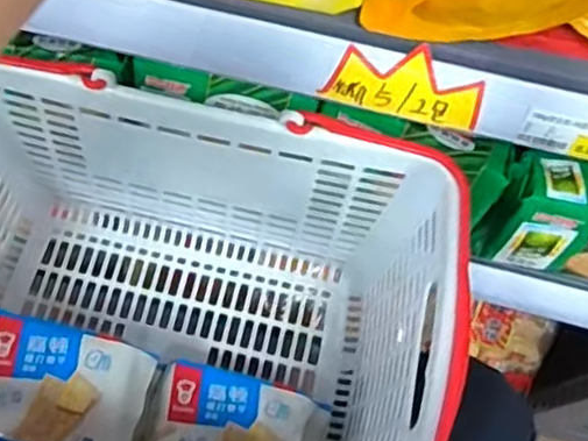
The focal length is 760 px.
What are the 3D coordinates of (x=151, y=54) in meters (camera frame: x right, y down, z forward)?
(-0.103, -0.119, 0.536)

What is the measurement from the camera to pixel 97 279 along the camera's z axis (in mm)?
766

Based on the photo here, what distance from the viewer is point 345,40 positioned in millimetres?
493

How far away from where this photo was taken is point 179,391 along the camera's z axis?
67.8cm

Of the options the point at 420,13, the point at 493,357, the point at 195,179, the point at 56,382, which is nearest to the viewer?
the point at 420,13

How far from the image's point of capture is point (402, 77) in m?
0.50

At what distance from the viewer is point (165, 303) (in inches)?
30.06

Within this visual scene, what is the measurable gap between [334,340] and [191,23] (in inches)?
14.49

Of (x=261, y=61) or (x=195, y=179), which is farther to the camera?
(x=195, y=179)

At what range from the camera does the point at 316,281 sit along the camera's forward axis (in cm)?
78.3

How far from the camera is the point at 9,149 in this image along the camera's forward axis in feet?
2.29

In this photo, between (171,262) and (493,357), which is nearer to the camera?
(171,262)

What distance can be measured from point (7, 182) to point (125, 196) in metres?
0.12

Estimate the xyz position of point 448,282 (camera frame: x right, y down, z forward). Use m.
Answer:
(0.108, 0.044, 0.561)

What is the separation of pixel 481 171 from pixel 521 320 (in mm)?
432

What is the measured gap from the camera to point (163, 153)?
0.67 metres

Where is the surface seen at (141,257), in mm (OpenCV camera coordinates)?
(-160, 39, 780)

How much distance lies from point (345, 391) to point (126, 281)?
0.24 meters

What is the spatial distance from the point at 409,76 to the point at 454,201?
0.407 feet

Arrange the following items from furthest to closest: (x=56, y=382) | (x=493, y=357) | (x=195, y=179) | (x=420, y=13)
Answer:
(x=493, y=357) → (x=195, y=179) → (x=56, y=382) → (x=420, y=13)

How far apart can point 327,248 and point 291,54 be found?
279mm

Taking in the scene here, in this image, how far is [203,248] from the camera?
2.579 feet
